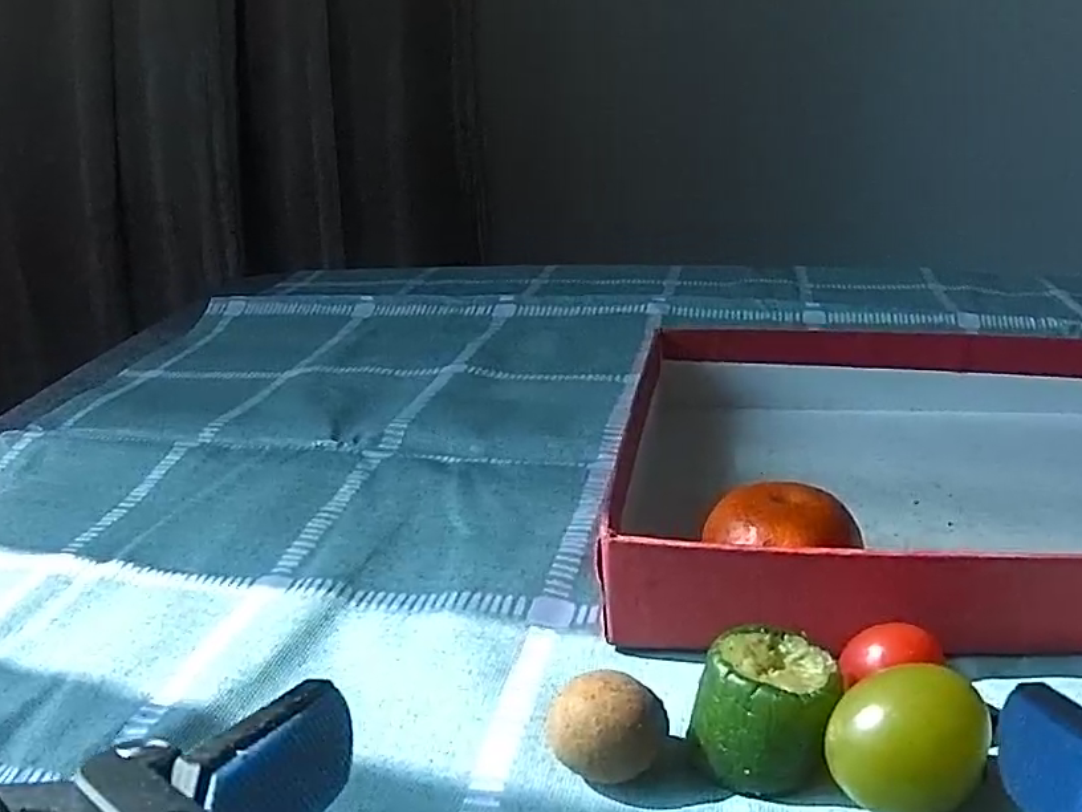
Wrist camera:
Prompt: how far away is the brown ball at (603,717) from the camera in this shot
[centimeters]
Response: 21cm

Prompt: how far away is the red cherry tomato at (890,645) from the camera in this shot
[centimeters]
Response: 23cm

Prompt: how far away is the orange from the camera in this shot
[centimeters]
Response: 27cm

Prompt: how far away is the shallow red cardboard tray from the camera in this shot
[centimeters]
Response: 36cm

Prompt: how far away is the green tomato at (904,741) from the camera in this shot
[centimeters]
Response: 19cm

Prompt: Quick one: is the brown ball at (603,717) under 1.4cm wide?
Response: no

